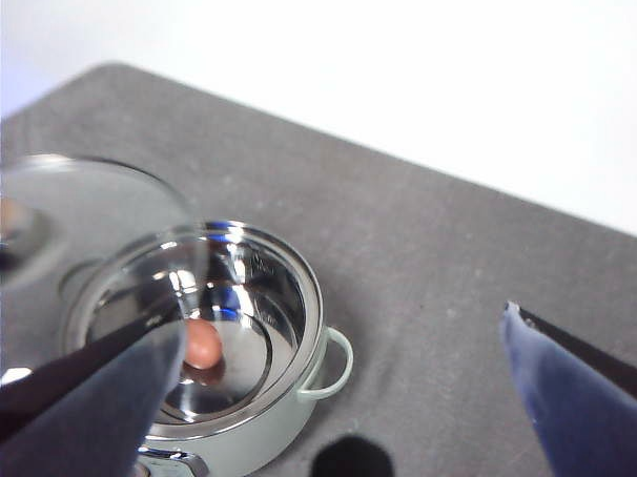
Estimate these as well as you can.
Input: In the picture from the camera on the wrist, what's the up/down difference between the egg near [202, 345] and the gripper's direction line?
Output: Just 0.209 m down.
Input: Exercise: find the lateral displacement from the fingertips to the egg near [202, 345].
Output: 0.139 m to the left, approximately.
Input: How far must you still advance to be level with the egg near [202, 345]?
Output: I'd say 0.278 m.
